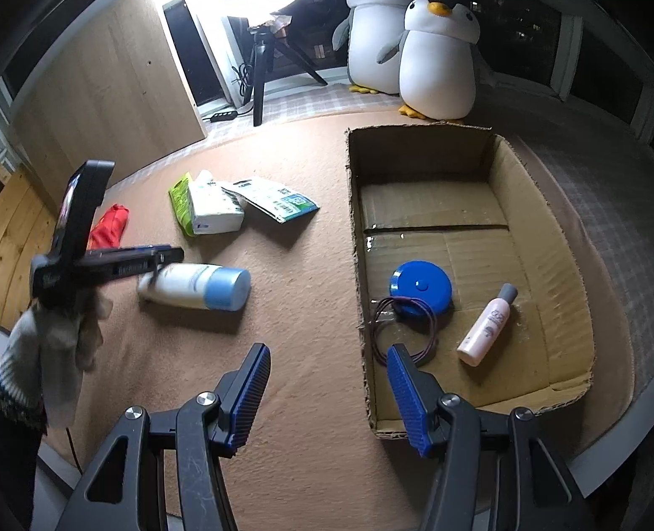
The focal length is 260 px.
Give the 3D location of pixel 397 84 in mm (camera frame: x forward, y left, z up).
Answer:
(360, -122, 318)

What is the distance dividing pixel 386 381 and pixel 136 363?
25.9 cm

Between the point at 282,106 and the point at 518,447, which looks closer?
the point at 518,447

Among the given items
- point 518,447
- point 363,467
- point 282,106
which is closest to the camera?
point 518,447

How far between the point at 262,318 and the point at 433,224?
0.592 ft

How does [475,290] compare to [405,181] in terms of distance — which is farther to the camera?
[405,181]

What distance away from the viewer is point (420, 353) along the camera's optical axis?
174 millimetres

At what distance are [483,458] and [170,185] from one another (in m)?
0.525

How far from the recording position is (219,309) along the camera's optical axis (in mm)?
215

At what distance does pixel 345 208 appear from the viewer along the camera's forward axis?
0.869 ft

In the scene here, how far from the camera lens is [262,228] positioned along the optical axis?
0.270m

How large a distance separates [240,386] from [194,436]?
0.092 ft

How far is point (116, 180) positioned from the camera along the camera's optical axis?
1.432 feet

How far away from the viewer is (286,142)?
1.143 ft

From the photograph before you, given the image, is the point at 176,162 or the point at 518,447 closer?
the point at 518,447

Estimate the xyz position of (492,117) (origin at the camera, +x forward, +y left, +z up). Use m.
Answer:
(0.333, -0.289, 0.266)

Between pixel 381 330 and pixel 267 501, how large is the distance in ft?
0.565

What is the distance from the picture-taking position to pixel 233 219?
10.26 inches

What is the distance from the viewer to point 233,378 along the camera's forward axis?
86 millimetres

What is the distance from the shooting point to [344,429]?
0.164m

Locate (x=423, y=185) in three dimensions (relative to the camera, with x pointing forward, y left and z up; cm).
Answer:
(25.6, -10.2, 8.6)

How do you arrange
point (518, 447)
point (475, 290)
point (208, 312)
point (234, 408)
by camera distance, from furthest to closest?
point (208, 312)
point (475, 290)
point (234, 408)
point (518, 447)

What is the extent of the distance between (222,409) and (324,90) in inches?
21.72
